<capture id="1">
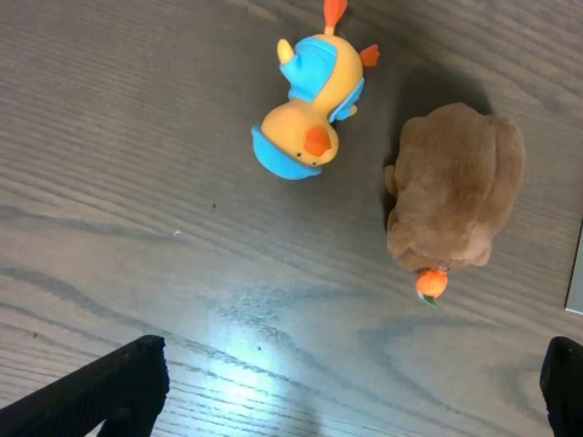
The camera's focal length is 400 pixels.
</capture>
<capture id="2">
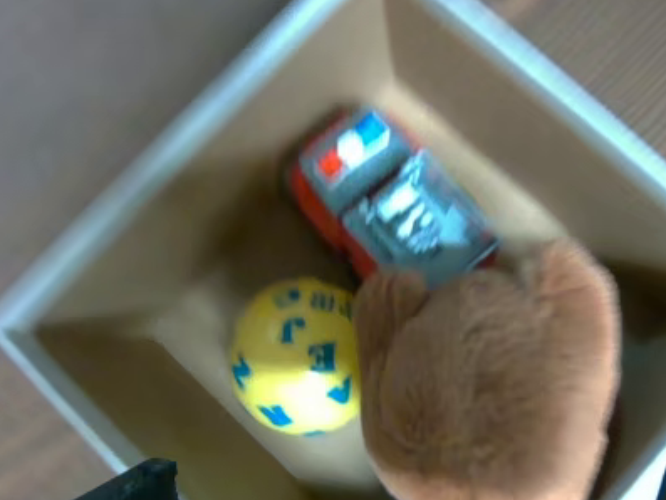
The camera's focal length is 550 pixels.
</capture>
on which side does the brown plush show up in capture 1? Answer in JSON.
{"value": "right"}
